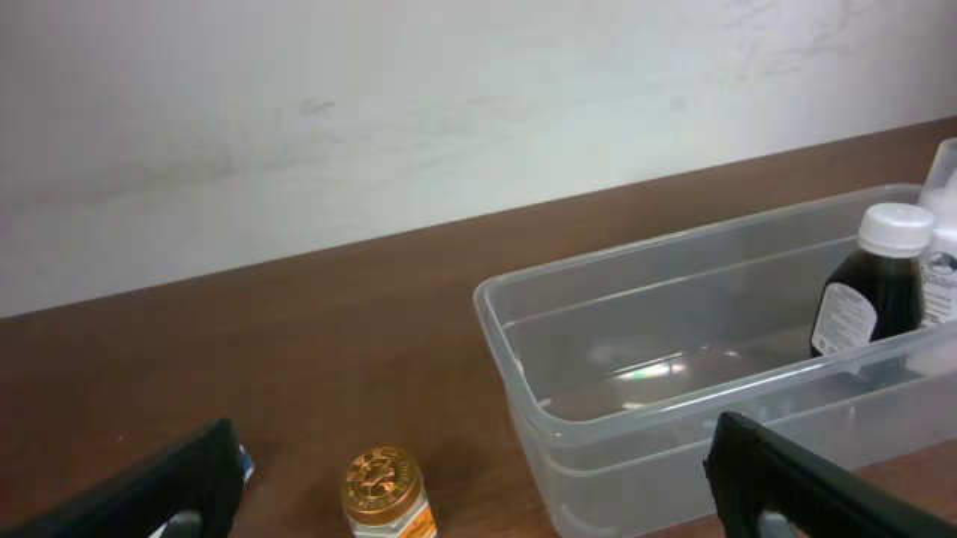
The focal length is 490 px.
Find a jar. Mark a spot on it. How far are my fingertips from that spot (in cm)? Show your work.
Where the fingertips would meet: pixel (475, 442), depth ≈ 9.5 cm
Jar: pixel (386, 508), depth ≈ 22.7 cm
Forward = object depth − fingertip depth = 22.7 − 9.5 = 13.2 cm
Right of the fingertips ≈ -4.3 cm
Down from the fingertips ≈ 7.8 cm
Straight-line distance = √(forward² + right² + down²) = √(13.2² + (-4.3)² + 7.8²) = 15.9 cm
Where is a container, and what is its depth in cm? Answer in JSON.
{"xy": [649, 331], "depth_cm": 33.9}
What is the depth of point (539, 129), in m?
0.609
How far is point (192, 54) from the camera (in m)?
0.498
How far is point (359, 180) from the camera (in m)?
0.590
